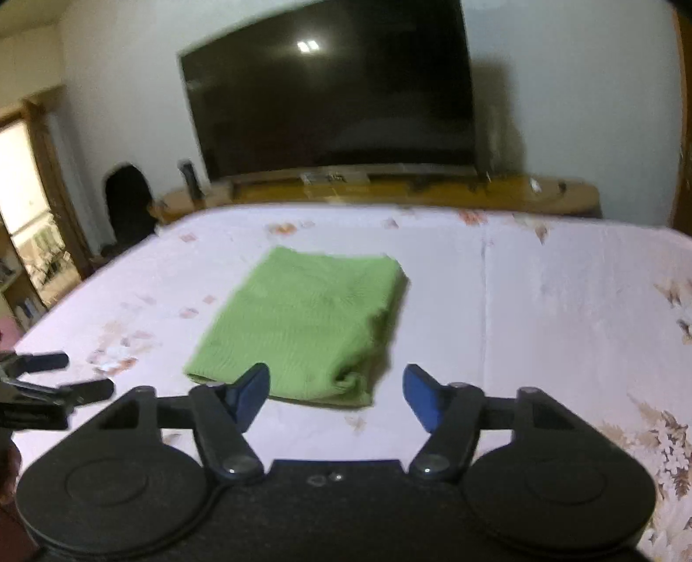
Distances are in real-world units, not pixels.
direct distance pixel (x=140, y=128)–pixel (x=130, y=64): 0.47 m.
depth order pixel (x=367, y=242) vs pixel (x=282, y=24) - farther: Pixel (x=282, y=24).
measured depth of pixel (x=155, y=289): 0.54 m.
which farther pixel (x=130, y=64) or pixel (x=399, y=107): Pixel (x=130, y=64).
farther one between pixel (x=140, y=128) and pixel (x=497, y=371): Pixel (x=140, y=128).
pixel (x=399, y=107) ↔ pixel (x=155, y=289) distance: 0.91 m.
